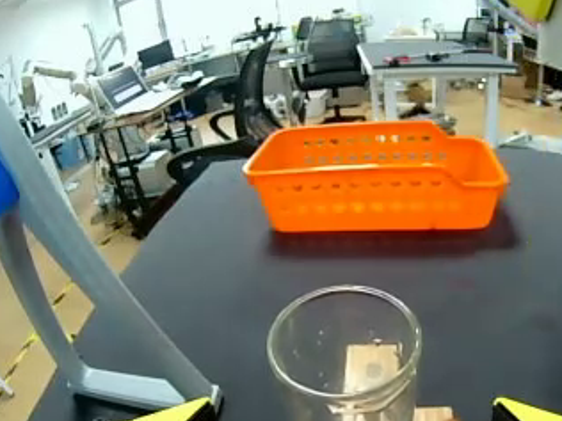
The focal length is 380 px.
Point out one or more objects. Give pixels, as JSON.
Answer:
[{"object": "test tube", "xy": [347, 407]}]

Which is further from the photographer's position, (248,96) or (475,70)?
(475,70)

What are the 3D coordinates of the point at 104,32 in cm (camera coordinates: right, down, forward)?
(-307.4, -304.6, 537.5)

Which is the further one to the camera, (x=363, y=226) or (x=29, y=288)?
(x=363, y=226)

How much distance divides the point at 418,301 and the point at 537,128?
3324 millimetres

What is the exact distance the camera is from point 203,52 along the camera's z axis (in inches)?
201.98

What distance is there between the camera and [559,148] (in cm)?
194.4

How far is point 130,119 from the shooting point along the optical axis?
174.3 centimetres

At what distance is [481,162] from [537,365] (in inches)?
11.25

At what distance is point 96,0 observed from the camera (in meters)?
5.11

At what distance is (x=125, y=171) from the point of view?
2292 mm

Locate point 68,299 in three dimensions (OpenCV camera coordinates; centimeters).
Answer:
(-121.3, 43.6, 184.0)

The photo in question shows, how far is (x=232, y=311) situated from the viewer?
0.36m

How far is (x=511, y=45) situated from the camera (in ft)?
11.85

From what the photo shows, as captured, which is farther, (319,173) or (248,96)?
(248,96)

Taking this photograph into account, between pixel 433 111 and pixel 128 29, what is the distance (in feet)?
16.99

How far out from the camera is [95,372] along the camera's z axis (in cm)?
30.5

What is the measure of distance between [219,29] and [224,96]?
1175 mm
